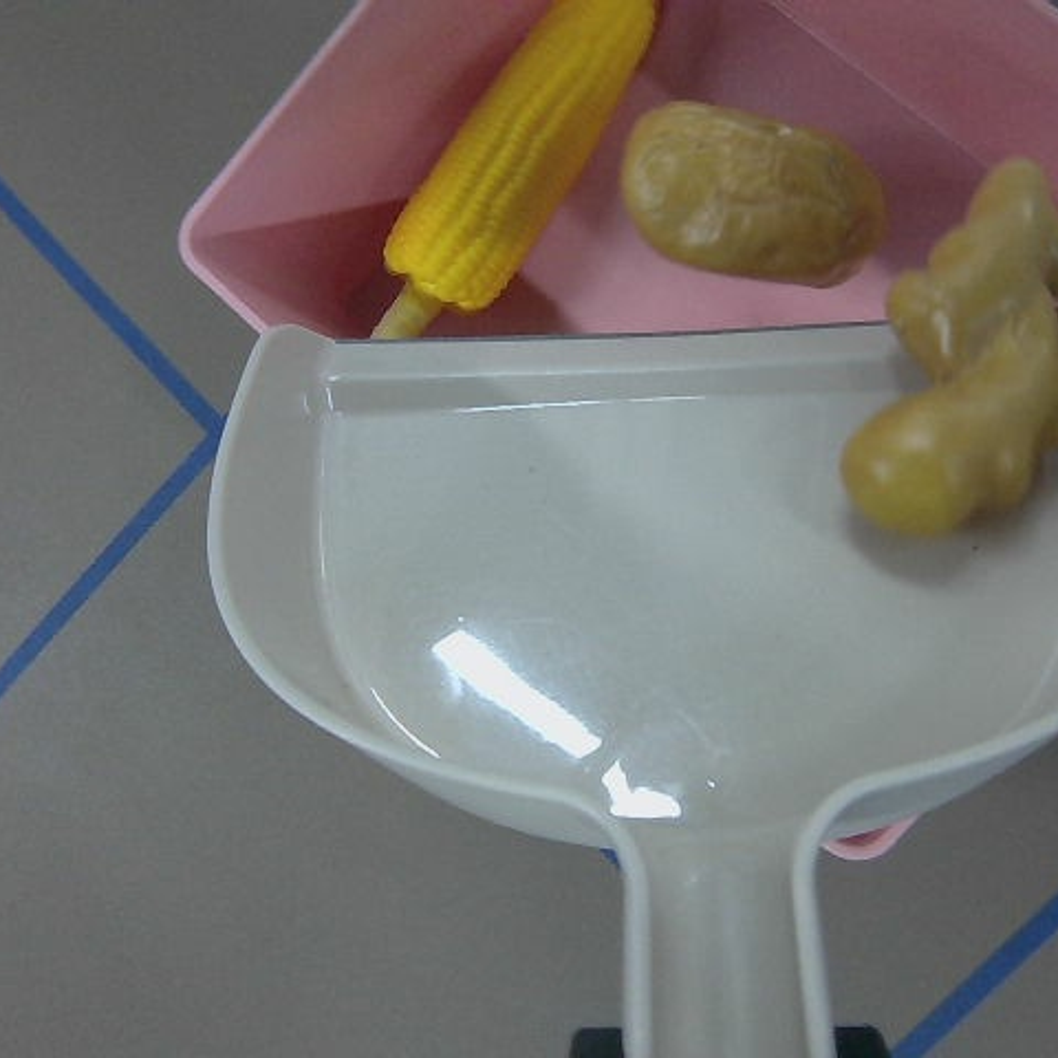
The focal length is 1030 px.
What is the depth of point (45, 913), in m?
0.48
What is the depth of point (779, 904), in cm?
14.8
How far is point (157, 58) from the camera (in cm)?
48.5
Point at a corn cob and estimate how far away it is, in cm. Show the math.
Location: (463, 232)
Endpoints: (458, 131), (561, 199)
Size in the image = √((561 - 458)² + (199 - 131)²) = 123 px
Real size ≈ 4.9 cm
Distance = focal length · real size / size in the image = 1030 · 4.9 / 123 = 41.0 cm
